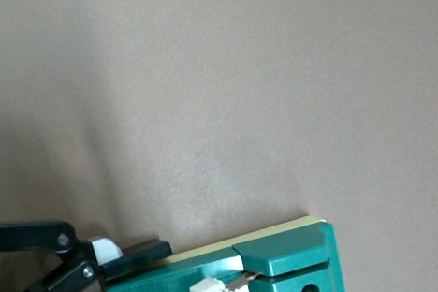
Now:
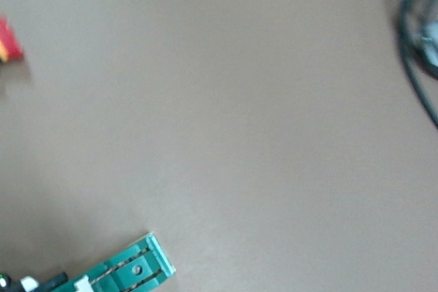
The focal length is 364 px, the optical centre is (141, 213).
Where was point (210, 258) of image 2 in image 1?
[387, 283]
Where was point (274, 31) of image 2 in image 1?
out of view
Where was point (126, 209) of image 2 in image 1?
[284, 166]
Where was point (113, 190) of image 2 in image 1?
[272, 126]
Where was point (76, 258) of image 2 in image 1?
[177, 227]
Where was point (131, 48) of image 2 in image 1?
out of view
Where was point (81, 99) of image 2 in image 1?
out of view
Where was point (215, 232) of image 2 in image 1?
[411, 244]
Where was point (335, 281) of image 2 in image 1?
out of view
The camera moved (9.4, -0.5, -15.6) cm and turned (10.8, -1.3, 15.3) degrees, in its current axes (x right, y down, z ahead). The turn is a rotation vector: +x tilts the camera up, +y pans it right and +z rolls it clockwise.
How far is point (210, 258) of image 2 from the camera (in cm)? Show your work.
Match in image 1: (387, 283)
Lens distortion: small
Corrected for the turn = (387, 283) rotated by (-10.8, 1.3, -15.3) degrees = (429, 284)
Shift in x = 429 - 210 = 219 px
Pixels from centre = 429 - 141 = 288 px
Depth = (focal length · move right - pixels from centre · move ahead) / shift = (364 · 9.4 - 288 · (-15.6)) / 219 = (3421.6 - (-4492.8)) / 219 = 7914.4 / 219 = 36.1 cm
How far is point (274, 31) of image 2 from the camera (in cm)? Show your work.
Match in image 1: out of view, so can't triangulate
Depth by eye ≈ 38.2 cm
